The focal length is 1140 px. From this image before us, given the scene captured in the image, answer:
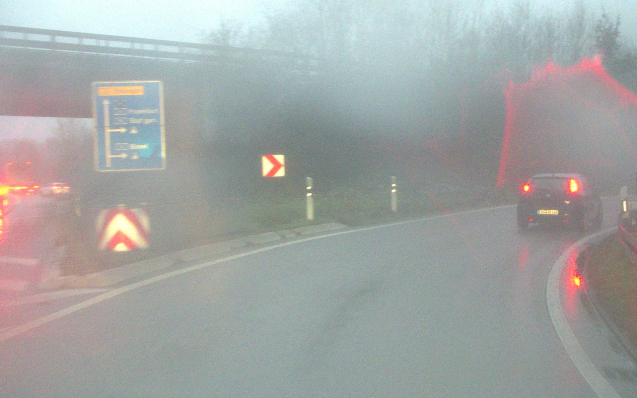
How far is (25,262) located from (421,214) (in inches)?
647

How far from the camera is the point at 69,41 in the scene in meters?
40.7

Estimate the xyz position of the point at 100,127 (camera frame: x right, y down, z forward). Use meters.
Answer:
(-7.81, -2.41, 41.11)

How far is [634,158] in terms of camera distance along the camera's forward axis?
19.6 meters

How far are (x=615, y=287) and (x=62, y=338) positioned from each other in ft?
27.9

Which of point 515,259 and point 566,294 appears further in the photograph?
point 515,259

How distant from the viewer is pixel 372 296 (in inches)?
1026

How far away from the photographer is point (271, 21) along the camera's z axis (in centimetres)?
2597

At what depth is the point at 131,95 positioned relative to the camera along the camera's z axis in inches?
1626

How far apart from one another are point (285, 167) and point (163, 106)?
53.3 ft

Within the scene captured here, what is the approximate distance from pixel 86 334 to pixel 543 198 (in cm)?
1308

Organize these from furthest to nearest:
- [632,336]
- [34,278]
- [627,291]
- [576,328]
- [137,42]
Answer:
[137,42] > [34,278] > [627,291] > [576,328] > [632,336]

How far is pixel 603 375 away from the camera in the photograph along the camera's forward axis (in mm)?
9126

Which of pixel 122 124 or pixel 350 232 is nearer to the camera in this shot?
pixel 350 232

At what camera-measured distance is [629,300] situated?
13059 millimetres

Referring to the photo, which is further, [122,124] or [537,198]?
[122,124]

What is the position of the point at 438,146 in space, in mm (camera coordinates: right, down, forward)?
(5473, -2166, 51030)

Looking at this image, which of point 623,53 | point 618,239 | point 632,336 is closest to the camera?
point 632,336

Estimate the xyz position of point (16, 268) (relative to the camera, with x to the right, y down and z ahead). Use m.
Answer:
(-4.73, 1.15, 17.89)

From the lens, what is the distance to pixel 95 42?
40869 millimetres

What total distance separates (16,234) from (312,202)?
9.67 meters

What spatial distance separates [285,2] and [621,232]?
992 centimetres

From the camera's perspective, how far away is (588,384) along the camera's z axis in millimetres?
8812
